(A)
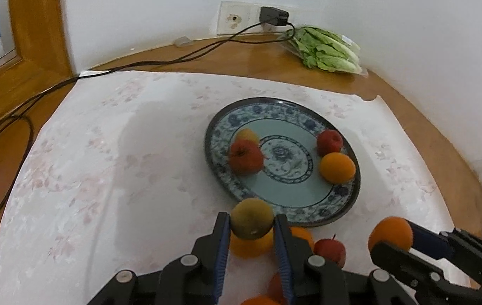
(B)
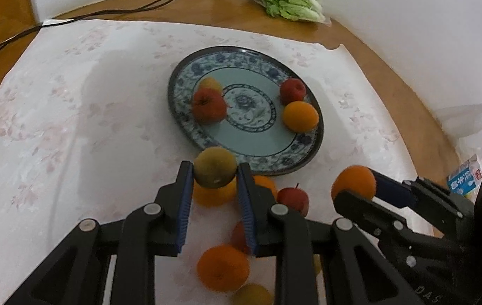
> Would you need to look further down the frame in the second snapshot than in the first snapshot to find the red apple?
no
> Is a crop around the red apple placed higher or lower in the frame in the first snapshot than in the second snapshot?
lower
